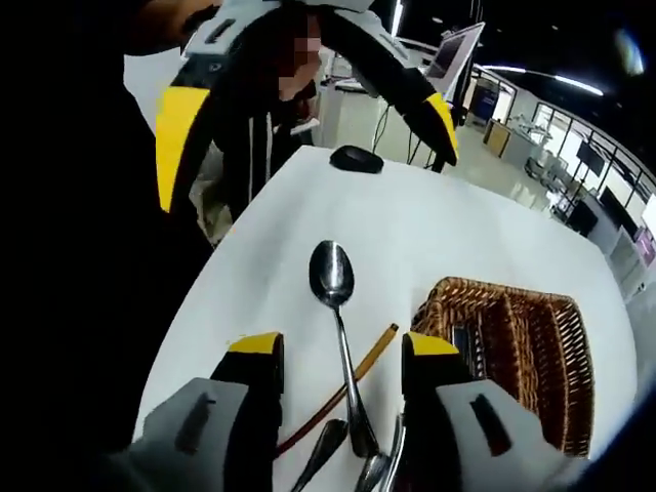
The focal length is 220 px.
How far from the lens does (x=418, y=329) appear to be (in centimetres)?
17.0

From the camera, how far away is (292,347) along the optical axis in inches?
6.28

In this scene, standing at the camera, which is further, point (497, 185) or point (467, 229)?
point (497, 185)

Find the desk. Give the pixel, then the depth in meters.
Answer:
(431, 226), 0.298 meters

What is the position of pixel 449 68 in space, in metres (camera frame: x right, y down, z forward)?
(0.269, -0.420, 0.354)

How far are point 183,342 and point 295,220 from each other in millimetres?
194

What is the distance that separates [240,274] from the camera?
0.667 ft

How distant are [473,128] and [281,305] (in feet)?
24.197

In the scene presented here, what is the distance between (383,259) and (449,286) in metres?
0.090

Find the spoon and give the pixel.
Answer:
(334, 279)

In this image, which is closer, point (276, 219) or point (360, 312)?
point (360, 312)

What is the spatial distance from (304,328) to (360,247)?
0.382 ft

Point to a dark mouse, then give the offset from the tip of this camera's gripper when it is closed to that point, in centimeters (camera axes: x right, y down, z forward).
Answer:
(357,159), offset (2.0, -19.9, 24.6)

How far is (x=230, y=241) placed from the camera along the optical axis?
0.233m

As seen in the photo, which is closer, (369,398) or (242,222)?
(369,398)

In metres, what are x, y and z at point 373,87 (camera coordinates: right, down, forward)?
(0.022, -0.099, 0.115)

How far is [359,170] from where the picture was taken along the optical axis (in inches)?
15.03

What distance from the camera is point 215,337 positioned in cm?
15.1

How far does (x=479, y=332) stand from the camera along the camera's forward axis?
0.174m

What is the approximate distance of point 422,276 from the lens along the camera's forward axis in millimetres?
234
